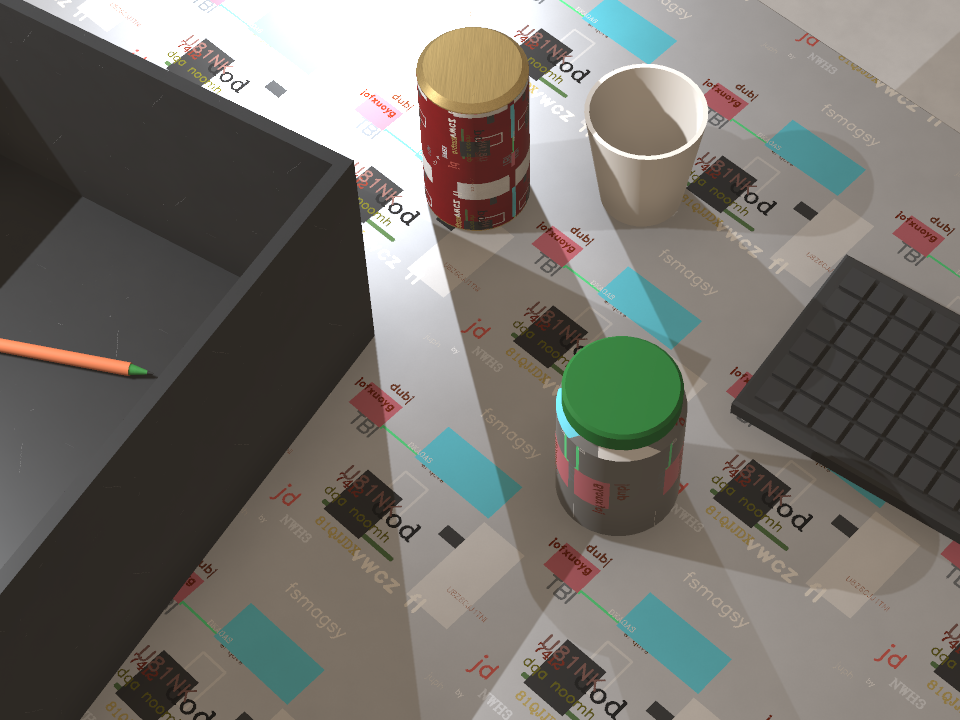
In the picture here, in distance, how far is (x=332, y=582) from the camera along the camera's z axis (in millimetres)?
1210

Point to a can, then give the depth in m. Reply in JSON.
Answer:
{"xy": [474, 127], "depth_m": 1.251}

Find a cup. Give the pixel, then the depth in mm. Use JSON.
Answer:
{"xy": [644, 127], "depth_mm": 1341}

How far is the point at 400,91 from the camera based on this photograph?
1.404m

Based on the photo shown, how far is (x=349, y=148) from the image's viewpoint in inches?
54.29

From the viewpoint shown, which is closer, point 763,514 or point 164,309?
point 763,514

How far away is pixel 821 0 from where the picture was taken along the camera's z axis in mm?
2684

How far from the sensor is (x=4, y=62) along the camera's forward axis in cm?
127.9

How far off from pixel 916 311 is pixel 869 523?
0.140 meters

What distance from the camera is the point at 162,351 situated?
129.4 centimetres

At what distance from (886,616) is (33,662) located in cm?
46.1

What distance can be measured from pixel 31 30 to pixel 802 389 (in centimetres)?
48.9

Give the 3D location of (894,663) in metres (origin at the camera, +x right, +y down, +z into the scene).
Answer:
(0.226, 0.165, 1.175)

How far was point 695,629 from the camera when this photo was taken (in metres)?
1.189

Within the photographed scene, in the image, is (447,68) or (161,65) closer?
(447,68)

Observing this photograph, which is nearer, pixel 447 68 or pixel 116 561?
pixel 116 561

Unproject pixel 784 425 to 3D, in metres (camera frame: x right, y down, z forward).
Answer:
(0.175, 0.038, 1.243)

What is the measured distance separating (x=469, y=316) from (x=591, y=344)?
6.28 inches

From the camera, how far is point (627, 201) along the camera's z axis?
131.5 cm
